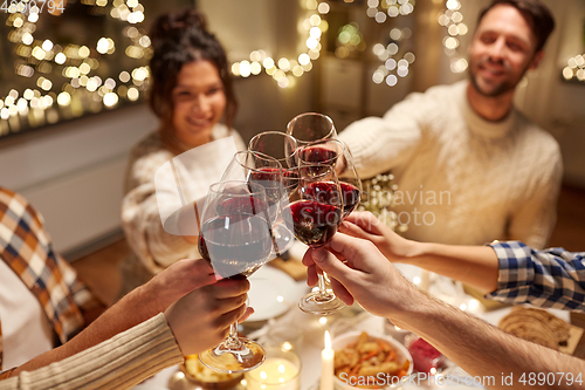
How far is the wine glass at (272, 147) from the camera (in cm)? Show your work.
Edges: (248, 144), (292, 166)
Physical size: about 9.0 cm
Size in the image = sqrt((292 - 248)^2 + (166 - 144)^2) = 49 px
Focal length: about 460 px
Distance from the camera = focal length * physical size / size in the image = 460 * 9.0 / 49 = 84.5 cm
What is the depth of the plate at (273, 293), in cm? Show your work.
Edges: (248, 291), (307, 291)
Physical size: about 15.0 cm
Size in the image = 307 - 248 = 59 px
Distance from the camera = focal length * physical size / size in the image = 460 * 15.0 / 59 = 116.9 cm
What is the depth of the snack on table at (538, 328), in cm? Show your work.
Edges: (499, 321), (566, 343)
Physical size: about 15.6 cm
Size in the image = sqrt((566 - 499)^2 + (343 - 321)^2) = 71 px
Distance from the camera = focal length * physical size / size in the image = 460 * 15.6 / 71 = 101.1 cm
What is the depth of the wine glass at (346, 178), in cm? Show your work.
Edges: (301, 146), (355, 209)
Physical size: about 14.5 cm
Size in the image = sqrt((355 - 301)^2 + (209 - 146)^2) = 83 px
Distance from the camera = focal length * physical size / size in the image = 460 * 14.5 / 83 = 80.4 cm
